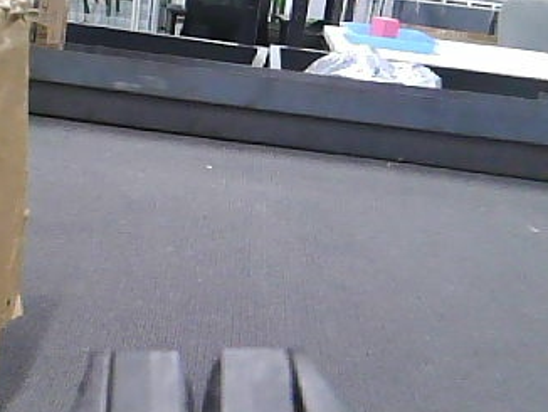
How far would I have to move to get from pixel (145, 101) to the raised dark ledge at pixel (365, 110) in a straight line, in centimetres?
The raised dark ledge at pixel (365, 110) lies at a distance from pixel (145, 101) of about 25.6cm.
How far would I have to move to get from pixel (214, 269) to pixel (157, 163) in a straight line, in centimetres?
Pixel (157, 163) lies at a distance from pixel (214, 269) of about 26.6cm.
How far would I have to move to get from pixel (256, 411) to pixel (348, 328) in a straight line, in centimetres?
Pixel (348, 328) lies at a distance from pixel (256, 411) of about 45.2cm.
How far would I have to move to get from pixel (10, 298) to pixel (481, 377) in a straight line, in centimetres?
Pixel (481, 377) lies at a distance from pixel (10, 298) of about 28.0cm.
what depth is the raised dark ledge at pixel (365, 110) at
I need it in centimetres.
The raised dark ledge at pixel (365, 110) sits 97.2cm from the camera.
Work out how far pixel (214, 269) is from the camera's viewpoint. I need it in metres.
From the viewpoint of this photo, pixel (214, 269) is 0.599m away.
